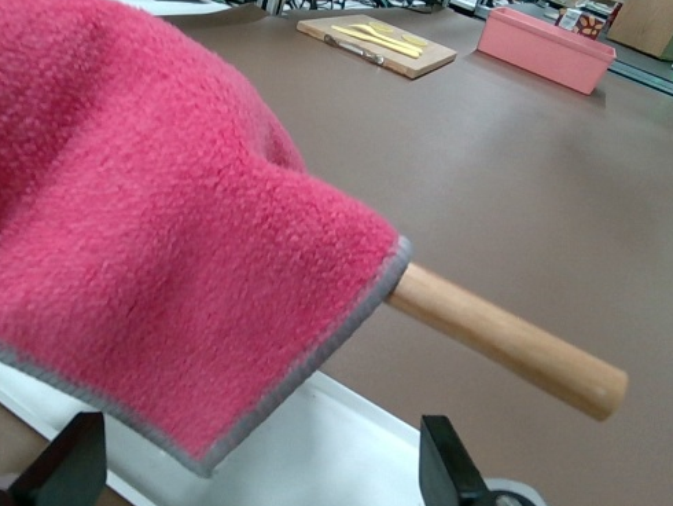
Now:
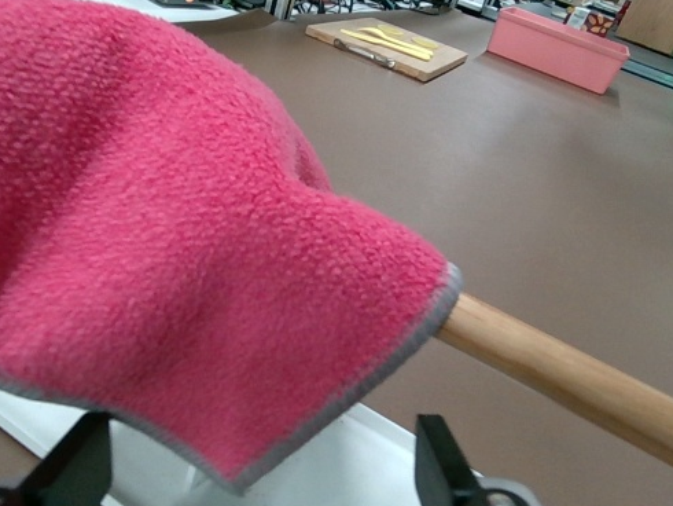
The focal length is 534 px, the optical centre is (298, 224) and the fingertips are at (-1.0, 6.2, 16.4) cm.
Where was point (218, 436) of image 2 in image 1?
[186, 413]
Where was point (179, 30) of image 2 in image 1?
[157, 20]
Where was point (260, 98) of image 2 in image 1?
[230, 83]
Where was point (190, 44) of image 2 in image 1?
[166, 33]
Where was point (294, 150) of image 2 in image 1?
[266, 133]
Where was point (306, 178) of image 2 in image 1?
[280, 161]
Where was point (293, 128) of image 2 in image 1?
[266, 113]
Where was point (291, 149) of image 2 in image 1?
[261, 131]
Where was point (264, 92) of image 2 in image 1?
[236, 79]
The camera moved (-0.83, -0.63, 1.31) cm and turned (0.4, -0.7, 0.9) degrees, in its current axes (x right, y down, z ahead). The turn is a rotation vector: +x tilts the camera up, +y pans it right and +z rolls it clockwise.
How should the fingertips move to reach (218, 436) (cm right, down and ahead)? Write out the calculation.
Match in image 1: (186, 413)
Lens distortion: small
Corrected for the turn = (186, 413) rotated by (-0.4, 0.7, -0.9) degrees = (196, 418)
Parallax in x = 196 − 218 = -22 px
Pixels from centre = 196 − 298 = -102 px
Depth = (focal length × move right − pixels from centre × move ahead) / parallax = (534 × (-0.83) − (-102) × 1.31) / (-22) = (-443.22 − (-133.62)) / (-22) = -309.6 / (-22) = 14.1 cm
Right of the camera = (x − centre x) × depth / focal length = (218 − 298) × 14.1 / 534 = -2.1 cm
Down from the camera = (y − centre y) × depth / focal length = (436 − 224) × 14.1 / 534 = 5.6 cm
From the fingertips = (right, down, depth) − fingertips = (-2.1, 5.6, 14.1) − (-1.0, 6.2, 16.4) = (-1.1, -0.6, -2.3) cm
Would the fingertips close on that exact spot? yes
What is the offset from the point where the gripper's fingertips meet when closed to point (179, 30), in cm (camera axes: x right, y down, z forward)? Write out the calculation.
Match in image 1: (157, 20)
Lens distortion: small
Corrected for the turn = (157, 20) rotated by (-0.4, 0.7, -0.9) degrees = (161, 27)
Parallax in x = 161 − 179 = -18 px
Pixels from centre = 161 − 298 = -137 px
Depth = (focal length × move right − pixels from centre × move ahead) / parallax = (534 × (-0.83) − (-137) × 1.31) / (-18) = (-443.22 − (-179.47)) / (-18) = -263.75 / (-18) = 14.7 cm
Right of the camera = (x − centre x) × depth / focal length = (179 − 298) × 14.7 / 534 = -3.3 cm
Down from the camera = (y − centre y) × depth / focal length = (30 − 224) × 14.7 / 534 = -5.3 cm
From the fingertips = (right, down, depth) − fingertips = (-3.3, -5.3, 14.7) − (-1.0, 6.2, 16.4) = (-2.3, -11.5, -1.7) cm
Would the fingertips close on that exact spot? no
